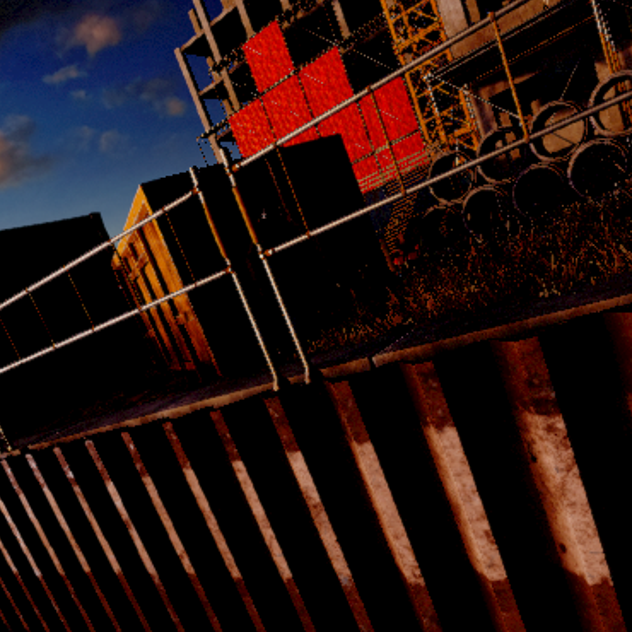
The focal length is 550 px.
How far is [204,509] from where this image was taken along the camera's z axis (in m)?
3.80

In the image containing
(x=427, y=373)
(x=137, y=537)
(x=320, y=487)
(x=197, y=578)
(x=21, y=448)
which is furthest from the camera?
(x=21, y=448)

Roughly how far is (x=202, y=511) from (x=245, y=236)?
226cm

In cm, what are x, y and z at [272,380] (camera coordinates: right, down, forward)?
(-29, 46, 373)

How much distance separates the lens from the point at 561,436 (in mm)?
2283

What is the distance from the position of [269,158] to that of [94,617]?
4.72 m

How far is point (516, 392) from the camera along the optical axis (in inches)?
95.5

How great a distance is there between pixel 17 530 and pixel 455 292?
491 cm

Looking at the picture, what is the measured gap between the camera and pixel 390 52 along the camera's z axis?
4676 centimetres

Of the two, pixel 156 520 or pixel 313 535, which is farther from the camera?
pixel 156 520

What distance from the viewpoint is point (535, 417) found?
2343mm

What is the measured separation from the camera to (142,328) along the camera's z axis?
7747 mm

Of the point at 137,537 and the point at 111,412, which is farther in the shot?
the point at 111,412

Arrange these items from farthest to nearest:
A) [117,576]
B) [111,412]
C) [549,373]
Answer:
[111,412]
[117,576]
[549,373]

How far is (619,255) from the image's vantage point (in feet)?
9.93

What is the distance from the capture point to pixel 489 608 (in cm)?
285

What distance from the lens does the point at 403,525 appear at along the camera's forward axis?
2882mm

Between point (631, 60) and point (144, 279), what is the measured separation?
1484 centimetres

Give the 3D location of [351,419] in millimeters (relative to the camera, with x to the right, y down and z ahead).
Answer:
(194, 568, 2886)

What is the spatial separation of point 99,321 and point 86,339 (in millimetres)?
339

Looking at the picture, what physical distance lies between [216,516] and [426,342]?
1.99 metres

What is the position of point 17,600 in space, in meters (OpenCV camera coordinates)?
(-3.40, 3.29, 6.19)

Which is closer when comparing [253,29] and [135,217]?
[135,217]
